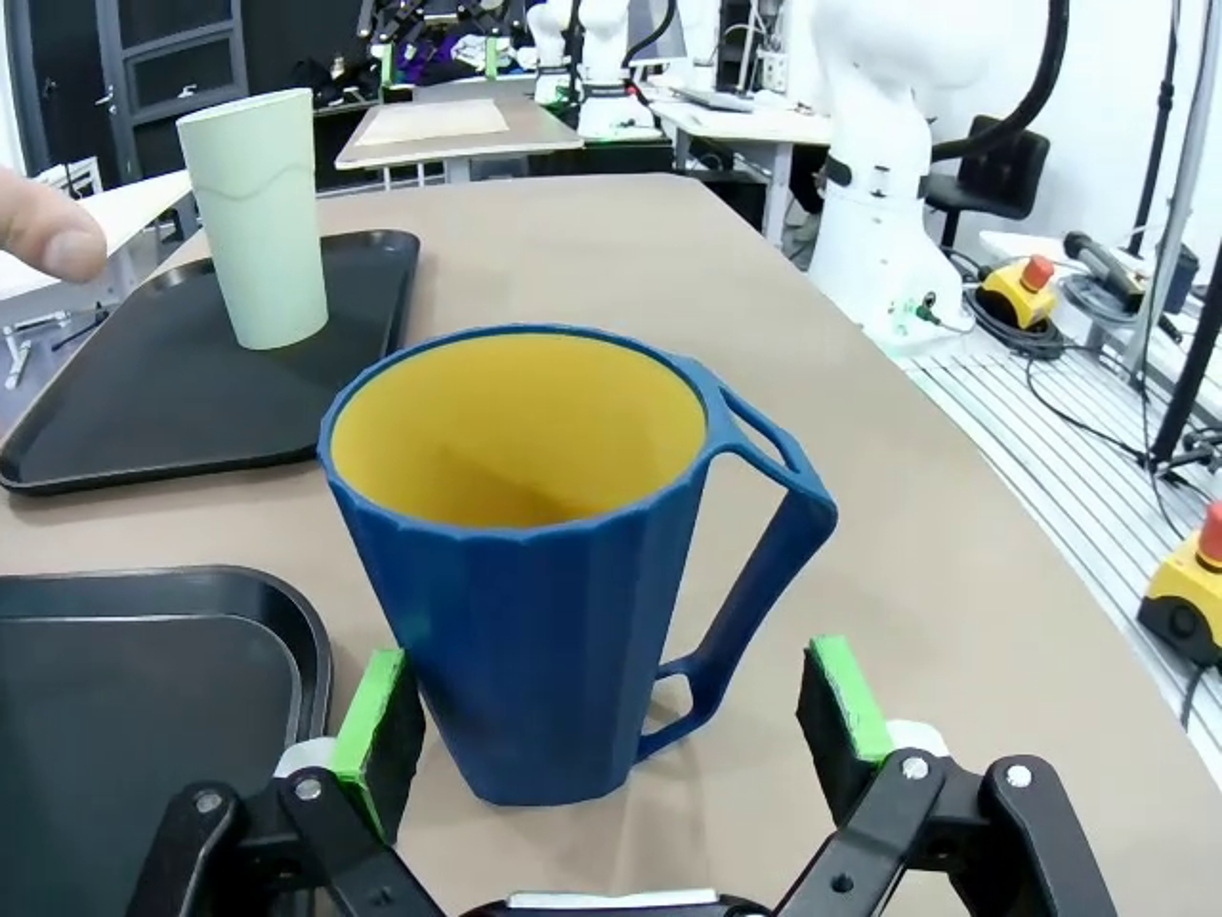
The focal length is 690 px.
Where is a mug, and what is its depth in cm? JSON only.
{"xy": [520, 467], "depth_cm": 18.0}
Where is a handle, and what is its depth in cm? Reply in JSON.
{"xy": [804, 520], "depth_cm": 14.8}
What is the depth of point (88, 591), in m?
0.221
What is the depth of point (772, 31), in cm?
393.0
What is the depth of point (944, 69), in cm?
52.3
